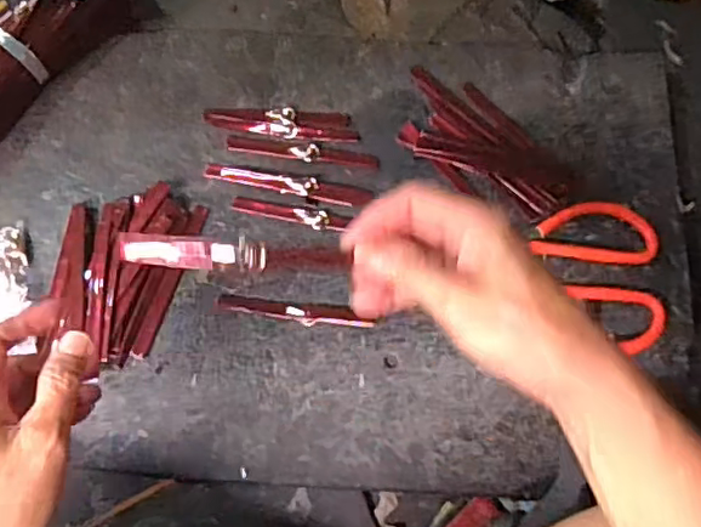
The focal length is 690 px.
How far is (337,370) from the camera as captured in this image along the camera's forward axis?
585mm

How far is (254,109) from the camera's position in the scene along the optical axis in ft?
2.156

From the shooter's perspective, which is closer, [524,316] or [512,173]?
[524,316]

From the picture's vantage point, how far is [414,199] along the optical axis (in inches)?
14.63

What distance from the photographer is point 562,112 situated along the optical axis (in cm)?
65.9

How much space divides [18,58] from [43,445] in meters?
0.442

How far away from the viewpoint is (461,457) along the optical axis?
57.6cm

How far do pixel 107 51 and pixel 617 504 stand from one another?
23.75 inches

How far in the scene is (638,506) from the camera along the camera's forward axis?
34.2 cm

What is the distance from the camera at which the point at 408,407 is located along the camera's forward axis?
0.582m

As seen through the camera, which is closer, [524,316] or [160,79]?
[524,316]

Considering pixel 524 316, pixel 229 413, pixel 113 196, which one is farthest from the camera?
pixel 113 196

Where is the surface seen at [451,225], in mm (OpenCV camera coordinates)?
(52, -21, 364)

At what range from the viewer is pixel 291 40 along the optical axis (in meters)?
0.687

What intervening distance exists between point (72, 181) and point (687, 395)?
22.62 inches

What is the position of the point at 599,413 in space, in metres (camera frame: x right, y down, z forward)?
(0.115, 0.068, 0.339)

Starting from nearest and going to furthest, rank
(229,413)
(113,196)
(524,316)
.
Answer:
(524,316), (229,413), (113,196)

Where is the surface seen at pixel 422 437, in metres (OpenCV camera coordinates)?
(0.056, 0.137, 0.575)

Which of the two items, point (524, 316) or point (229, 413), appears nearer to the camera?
point (524, 316)

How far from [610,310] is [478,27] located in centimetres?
30.8

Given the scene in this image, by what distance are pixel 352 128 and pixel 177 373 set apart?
27.8 centimetres

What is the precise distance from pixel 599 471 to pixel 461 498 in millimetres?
250

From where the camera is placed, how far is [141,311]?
23.15 inches
